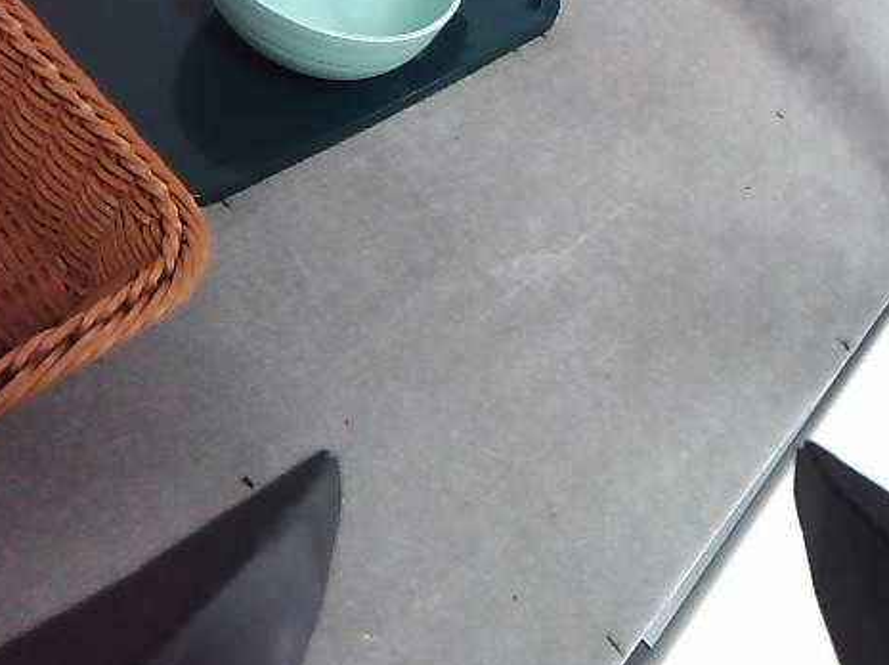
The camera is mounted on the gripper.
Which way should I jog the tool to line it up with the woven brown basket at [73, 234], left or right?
My answer: left.

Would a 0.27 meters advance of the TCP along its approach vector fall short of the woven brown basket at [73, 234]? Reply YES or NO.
NO

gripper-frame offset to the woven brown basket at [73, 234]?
Move 0.186 meters left, 0.033 meters down and 0.203 meters forward.

